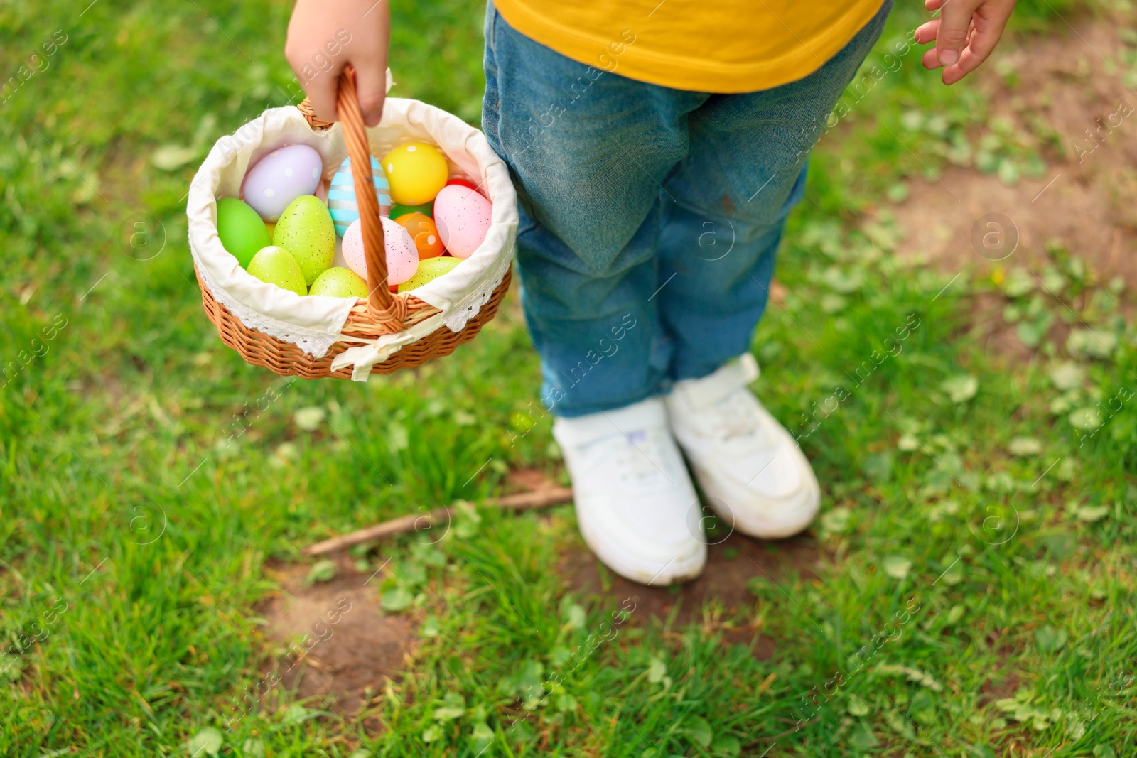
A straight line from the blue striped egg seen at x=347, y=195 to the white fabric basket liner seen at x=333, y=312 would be 6.0 in long.
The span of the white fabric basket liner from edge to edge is 8.0 in.
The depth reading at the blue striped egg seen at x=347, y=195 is 32.0 in.
